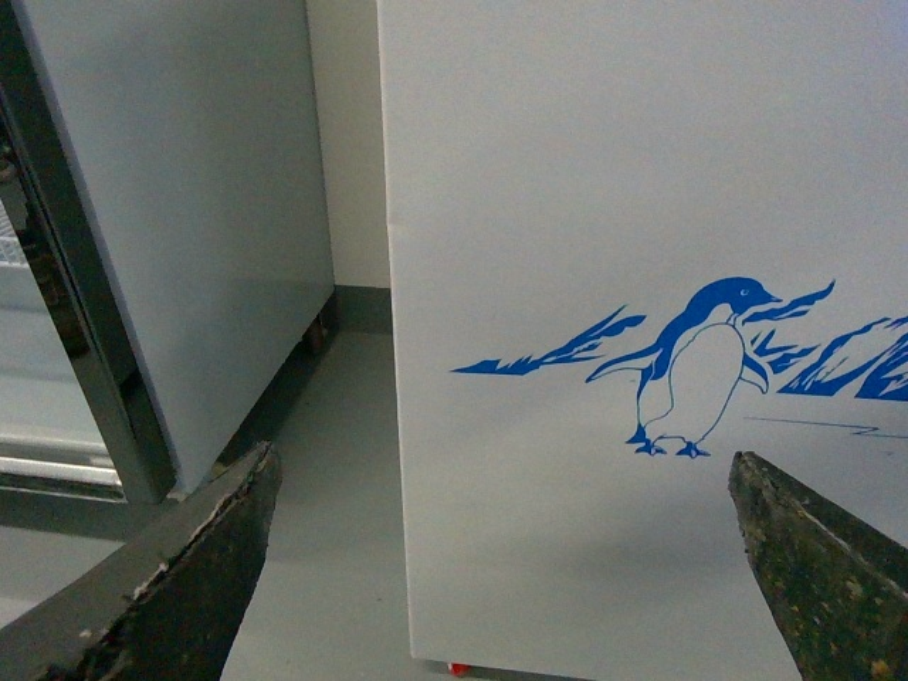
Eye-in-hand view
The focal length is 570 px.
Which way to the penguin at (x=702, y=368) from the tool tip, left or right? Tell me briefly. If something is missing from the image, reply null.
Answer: Right, I think.
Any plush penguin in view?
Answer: No.
